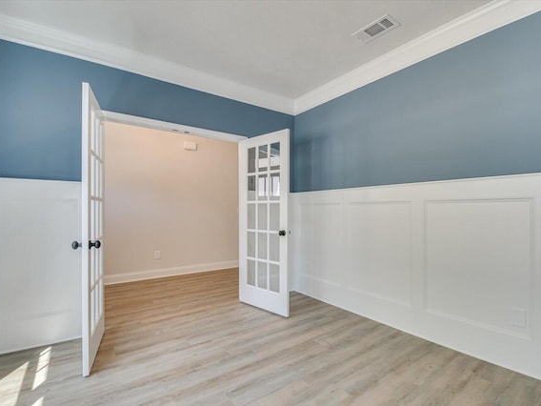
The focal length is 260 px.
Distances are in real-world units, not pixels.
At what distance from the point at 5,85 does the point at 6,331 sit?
206 cm

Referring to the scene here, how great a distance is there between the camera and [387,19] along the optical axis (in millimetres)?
2201

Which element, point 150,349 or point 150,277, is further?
point 150,277

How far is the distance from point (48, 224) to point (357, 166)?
10.3ft

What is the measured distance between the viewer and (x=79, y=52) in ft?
8.53

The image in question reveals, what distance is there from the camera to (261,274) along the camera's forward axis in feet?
10.8

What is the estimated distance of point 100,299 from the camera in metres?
2.46

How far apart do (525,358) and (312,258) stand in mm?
2237

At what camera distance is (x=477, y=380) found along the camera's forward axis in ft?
5.81

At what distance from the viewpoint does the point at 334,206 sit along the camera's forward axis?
3.33m

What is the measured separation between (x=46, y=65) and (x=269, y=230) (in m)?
2.66

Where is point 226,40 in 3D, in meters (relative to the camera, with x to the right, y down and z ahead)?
(-0.42, -1.56, 2.56)

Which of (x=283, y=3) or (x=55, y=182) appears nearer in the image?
(x=283, y=3)

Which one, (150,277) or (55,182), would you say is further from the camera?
(150,277)

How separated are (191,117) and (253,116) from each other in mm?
858

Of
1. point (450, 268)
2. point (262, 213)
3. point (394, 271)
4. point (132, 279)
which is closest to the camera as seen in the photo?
point (450, 268)

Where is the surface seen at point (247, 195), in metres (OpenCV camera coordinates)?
(-0.29, -0.09, 3.45)

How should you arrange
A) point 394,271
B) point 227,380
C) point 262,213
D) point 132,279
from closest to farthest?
point 227,380 < point 394,271 < point 262,213 < point 132,279

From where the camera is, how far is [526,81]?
1.87 m

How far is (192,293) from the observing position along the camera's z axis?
12.6 ft

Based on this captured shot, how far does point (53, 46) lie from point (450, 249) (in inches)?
157

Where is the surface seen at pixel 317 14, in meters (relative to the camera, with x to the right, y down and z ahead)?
(0.40, -1.56, 2.18)

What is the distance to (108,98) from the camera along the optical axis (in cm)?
274
